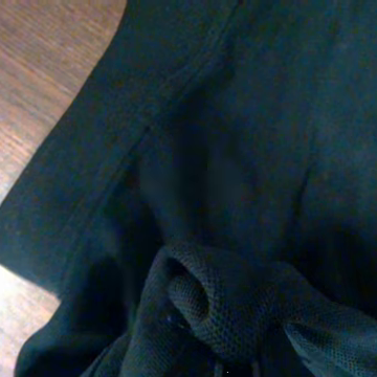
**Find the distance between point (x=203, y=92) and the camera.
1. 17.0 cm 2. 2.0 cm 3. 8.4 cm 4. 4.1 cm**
1. 17.0 cm

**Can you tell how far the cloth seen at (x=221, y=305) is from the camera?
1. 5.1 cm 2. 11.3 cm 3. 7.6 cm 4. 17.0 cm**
3. 7.6 cm

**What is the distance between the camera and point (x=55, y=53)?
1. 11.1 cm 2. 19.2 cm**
2. 19.2 cm

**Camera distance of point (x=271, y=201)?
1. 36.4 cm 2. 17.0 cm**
2. 17.0 cm

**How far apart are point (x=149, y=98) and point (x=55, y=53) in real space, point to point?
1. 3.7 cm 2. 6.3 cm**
2. 6.3 cm

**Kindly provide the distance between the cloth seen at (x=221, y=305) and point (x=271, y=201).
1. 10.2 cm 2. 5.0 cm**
1. 10.2 cm

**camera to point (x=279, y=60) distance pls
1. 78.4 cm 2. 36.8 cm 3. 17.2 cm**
3. 17.2 cm

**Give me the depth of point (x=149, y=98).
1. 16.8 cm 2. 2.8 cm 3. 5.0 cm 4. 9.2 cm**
1. 16.8 cm

